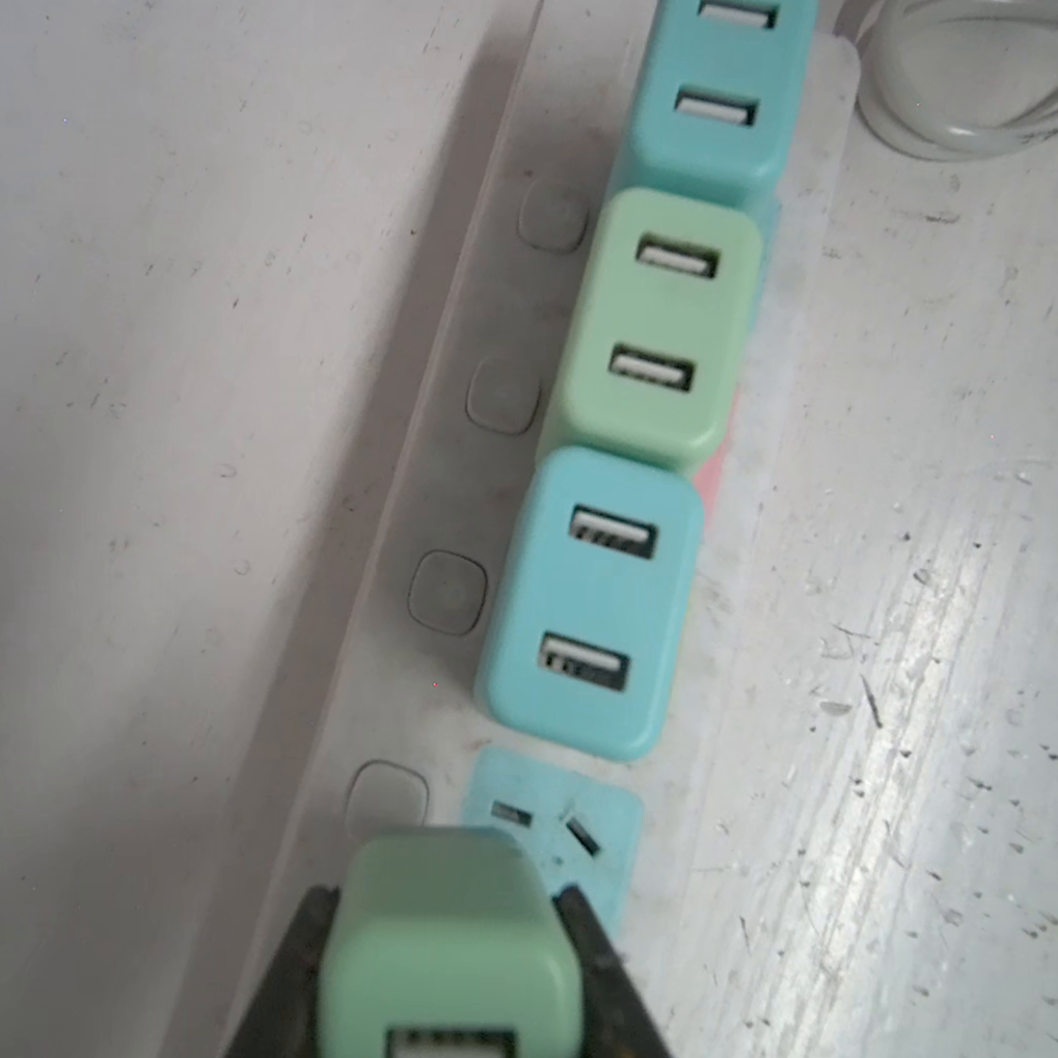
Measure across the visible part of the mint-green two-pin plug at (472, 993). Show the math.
True size ≈ 2.5 cm
Opposite edges: (319, 993), (581, 993)
Size in pixels = 581 - 319 = 262 px
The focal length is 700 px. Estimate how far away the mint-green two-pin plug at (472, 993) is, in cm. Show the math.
Distance = focal length × true size / size in pixels = 700 × 2.5 / 262 = 6.7 cm
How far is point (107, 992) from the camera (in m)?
0.17
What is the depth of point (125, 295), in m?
0.20
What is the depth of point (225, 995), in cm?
16.3
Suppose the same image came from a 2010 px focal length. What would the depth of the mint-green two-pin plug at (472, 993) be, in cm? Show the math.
Distance = focal length × true size / size in pixels = 2010 × 2.5 / 262 = 19.2 cm
